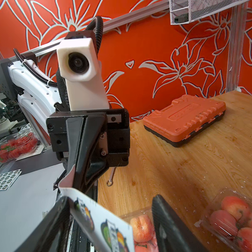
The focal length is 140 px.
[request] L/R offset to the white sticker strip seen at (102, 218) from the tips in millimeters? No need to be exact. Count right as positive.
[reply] -5
